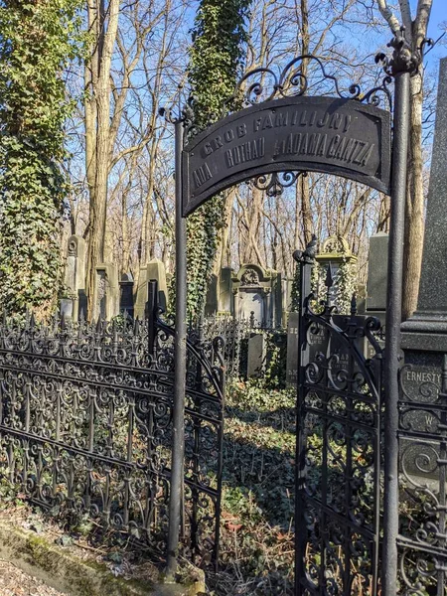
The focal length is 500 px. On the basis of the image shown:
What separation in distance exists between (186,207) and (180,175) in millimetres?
225

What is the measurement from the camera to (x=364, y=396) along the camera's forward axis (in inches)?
95.5

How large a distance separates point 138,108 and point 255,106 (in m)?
26.2

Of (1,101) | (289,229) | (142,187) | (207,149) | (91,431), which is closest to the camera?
(207,149)

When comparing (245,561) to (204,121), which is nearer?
(245,561)

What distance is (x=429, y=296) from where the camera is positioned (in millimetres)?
4781

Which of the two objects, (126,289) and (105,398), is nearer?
(105,398)

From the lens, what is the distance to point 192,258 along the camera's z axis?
12352 millimetres

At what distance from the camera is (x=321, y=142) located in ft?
8.50

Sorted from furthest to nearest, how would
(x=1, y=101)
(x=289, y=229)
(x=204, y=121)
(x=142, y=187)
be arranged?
(x=289, y=229)
(x=142, y=187)
(x=204, y=121)
(x=1, y=101)

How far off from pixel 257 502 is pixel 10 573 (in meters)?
2.10

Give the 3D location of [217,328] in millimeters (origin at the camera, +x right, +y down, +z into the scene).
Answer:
(-131, 613, 10109)

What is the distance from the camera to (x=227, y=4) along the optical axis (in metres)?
12.4

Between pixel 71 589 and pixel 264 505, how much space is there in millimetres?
1825

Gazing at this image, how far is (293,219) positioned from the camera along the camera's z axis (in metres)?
41.4

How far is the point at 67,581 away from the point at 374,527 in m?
2.27

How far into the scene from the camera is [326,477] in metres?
2.73

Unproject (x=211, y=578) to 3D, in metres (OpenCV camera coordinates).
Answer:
(-0.08, 1.85, 3.30)

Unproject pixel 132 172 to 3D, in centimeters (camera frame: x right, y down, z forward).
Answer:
(-516, -714, 2838)

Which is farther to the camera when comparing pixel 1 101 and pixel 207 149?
pixel 1 101

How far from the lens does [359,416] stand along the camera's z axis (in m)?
2.56

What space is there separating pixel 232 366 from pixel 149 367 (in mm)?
7034

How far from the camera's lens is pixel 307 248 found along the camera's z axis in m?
3.12
